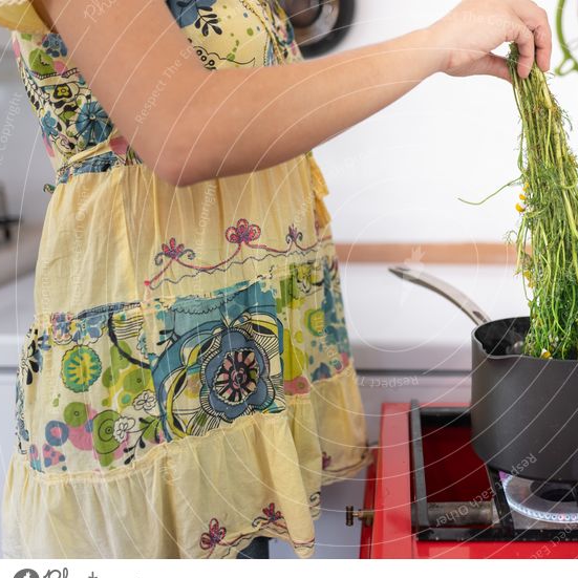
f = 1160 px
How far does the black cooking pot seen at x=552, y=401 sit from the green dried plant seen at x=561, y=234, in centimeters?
15.6
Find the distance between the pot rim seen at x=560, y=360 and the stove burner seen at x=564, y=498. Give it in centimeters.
18.2
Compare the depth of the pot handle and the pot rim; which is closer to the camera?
pot rim
